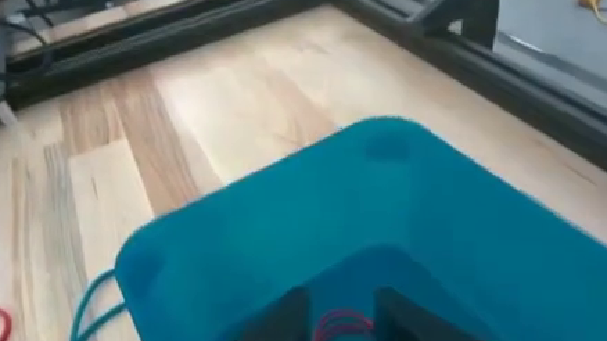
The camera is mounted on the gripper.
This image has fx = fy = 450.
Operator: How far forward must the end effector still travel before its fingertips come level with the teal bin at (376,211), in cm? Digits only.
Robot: 10.2
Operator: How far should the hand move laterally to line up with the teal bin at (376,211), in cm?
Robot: right: 2.5
